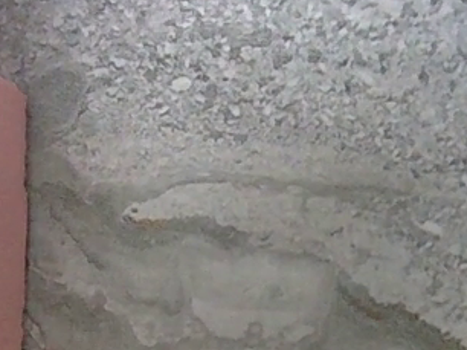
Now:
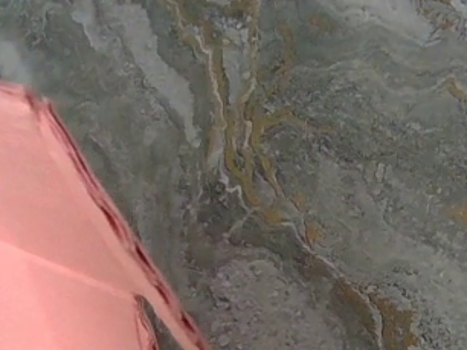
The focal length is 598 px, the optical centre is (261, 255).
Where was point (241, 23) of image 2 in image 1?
out of view
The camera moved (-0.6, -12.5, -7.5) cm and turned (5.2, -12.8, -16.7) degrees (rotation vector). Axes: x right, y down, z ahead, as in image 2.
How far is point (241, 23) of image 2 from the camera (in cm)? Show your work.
Match in image 1: out of view, so can't triangulate
Depth ≈ 21.5 cm
